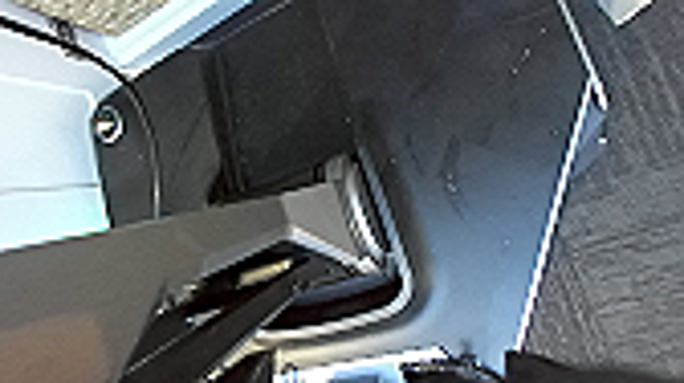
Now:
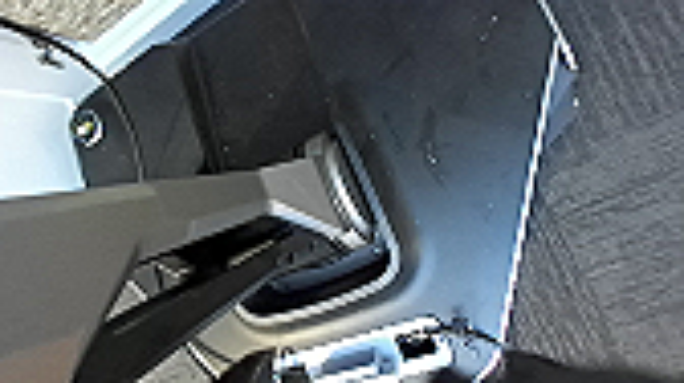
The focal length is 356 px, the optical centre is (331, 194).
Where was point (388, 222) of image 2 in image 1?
[404, 250]
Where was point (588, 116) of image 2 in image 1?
[611, 151]
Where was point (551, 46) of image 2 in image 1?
[584, 86]
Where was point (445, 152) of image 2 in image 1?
[466, 182]
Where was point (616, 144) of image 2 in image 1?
[638, 181]
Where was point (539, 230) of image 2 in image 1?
[551, 262]
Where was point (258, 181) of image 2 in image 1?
[279, 206]
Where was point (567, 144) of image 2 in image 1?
[588, 177]
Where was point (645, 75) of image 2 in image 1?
[673, 114]
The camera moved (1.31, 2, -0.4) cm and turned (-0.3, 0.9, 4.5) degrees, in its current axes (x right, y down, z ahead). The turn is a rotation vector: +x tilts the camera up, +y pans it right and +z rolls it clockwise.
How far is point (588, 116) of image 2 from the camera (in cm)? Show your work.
Match in image 1: (611, 151)
Lens distortion: small
With the camera's turn undone = (611, 151) rotated by (0.3, -0.9, -4.5) degrees = (598, 128)
Shift in y = 128 - 116 = 12 px
Pixels from centre = 128 - 194 = -66 px
Depth = (focal length · move down - pixels from centre · move ahead) / shift = (356 · 2 - (-66) · (-0.4)) / 12 = (712 - 26.4) / 12 = 685.6 / 12 = 57.1 cm
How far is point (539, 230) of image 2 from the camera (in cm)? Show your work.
Match in image 1: (551, 262)
Lens distortion: small
With the camera's turn undone = (551, 262) rotated by (0.3, -0.9, -4.5) degrees = (548, 242)
Shift in y = 242 - 230 = 12 px
Pixels from centre = 242 - 194 = 48 px
Depth = (focal length · move down - pixels from centre · move ahead) / shift = (356 · 2 - 48 · (-0.4)) / 12 = (712 - (-19.2)) / 12 = 731.2 / 12 = 60.9 cm
